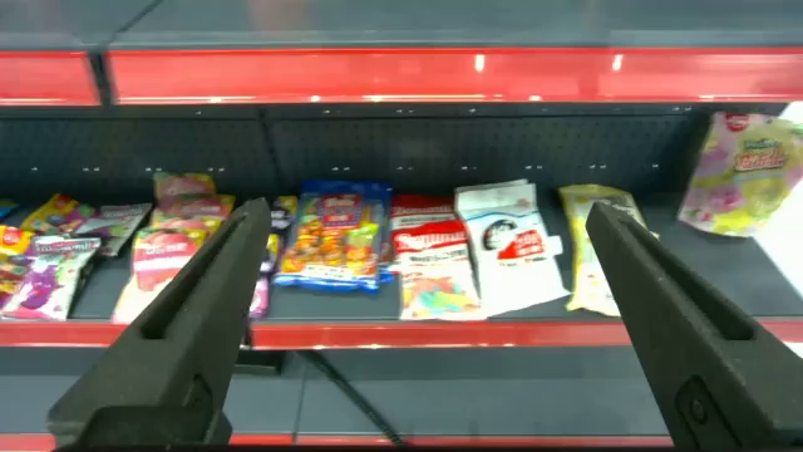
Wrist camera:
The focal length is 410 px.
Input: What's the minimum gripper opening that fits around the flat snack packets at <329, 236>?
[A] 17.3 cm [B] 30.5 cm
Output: A
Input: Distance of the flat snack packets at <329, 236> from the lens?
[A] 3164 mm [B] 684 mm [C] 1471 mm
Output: B
